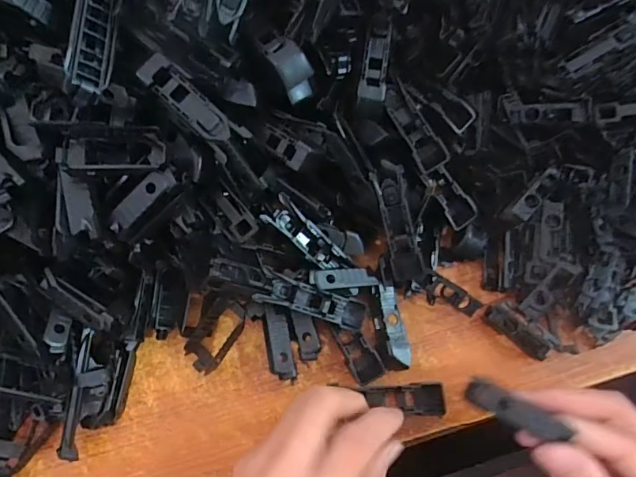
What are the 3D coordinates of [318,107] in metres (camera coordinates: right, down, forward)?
(0.000, -0.078, 0.272)

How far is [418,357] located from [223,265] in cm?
13.6

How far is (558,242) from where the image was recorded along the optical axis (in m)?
0.282

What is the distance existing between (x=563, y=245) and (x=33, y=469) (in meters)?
0.346

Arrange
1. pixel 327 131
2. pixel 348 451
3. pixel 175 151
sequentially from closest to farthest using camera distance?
pixel 348 451 → pixel 175 151 → pixel 327 131

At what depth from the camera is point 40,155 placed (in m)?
0.226

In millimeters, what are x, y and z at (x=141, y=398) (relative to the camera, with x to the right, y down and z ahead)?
(-110, 100, 280)

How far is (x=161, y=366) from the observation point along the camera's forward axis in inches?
11.26

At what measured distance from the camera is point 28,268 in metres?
0.250

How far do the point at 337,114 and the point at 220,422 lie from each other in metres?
0.201

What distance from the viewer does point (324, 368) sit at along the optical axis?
11.37 inches

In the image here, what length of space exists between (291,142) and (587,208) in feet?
0.588

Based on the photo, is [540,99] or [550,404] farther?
[540,99]

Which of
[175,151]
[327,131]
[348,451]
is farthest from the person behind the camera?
[327,131]

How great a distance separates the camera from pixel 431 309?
30.1 cm

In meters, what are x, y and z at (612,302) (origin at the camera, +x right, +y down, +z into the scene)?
(0.173, 0.037, 0.279)

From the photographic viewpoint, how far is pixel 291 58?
23.8 centimetres

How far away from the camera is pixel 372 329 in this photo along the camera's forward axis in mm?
292

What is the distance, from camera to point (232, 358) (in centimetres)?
28.9

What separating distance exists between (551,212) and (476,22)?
121 millimetres

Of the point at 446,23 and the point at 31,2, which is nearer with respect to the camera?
the point at 31,2

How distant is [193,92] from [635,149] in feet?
0.838

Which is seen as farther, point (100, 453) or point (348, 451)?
point (100, 453)
